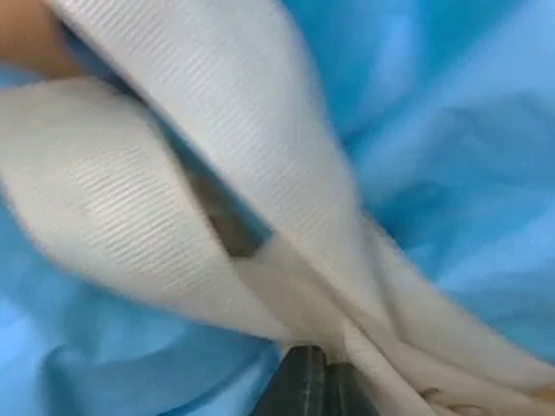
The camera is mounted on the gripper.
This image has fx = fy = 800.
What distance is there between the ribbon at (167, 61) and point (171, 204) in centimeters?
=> 2.1cm
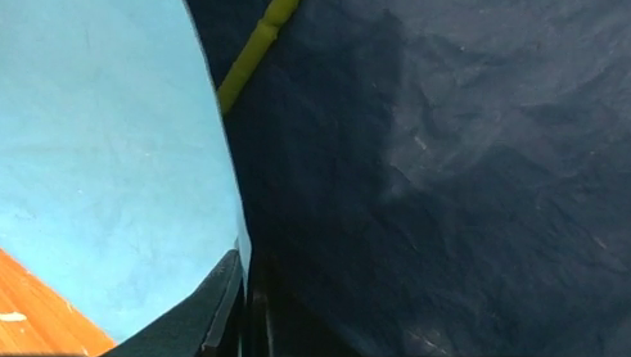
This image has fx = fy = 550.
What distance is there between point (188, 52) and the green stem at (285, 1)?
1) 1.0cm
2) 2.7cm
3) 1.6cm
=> 2
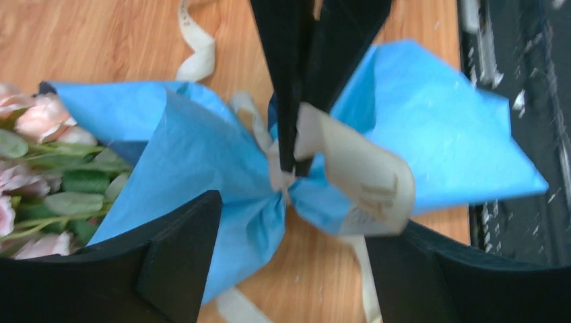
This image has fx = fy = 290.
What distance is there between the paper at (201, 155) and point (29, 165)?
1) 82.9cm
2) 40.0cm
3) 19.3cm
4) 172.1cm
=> 3
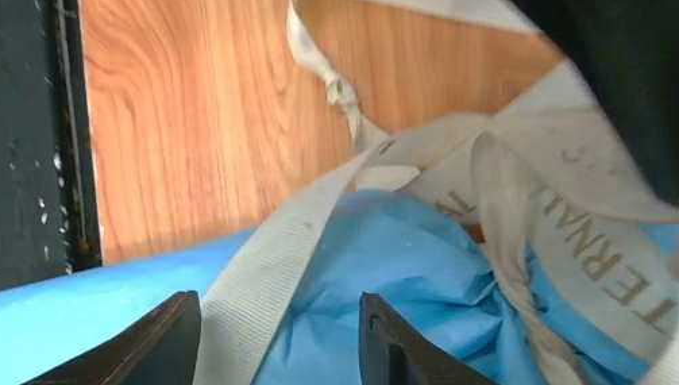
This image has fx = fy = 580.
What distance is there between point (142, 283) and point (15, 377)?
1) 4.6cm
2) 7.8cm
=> 1
